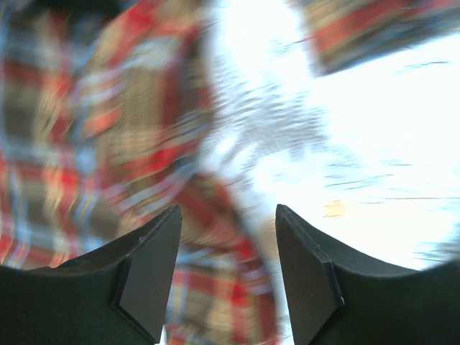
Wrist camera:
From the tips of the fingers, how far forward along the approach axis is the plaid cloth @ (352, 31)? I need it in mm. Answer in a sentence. The forward distance from the fingertips along the tool axis to the plaid cloth @ (352, 31) is 139 millimetres.
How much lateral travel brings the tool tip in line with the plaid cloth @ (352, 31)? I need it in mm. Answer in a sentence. Taken left-right from the claw, the plaid cloth @ (352, 31) is located 93 millimetres right.
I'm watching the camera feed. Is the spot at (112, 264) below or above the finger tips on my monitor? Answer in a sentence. The spot at (112, 264) appears below the finger tips in the 2D image.
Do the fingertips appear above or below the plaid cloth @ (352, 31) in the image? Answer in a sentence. In the image, the fingertips are below the plaid cloth @ (352, 31).
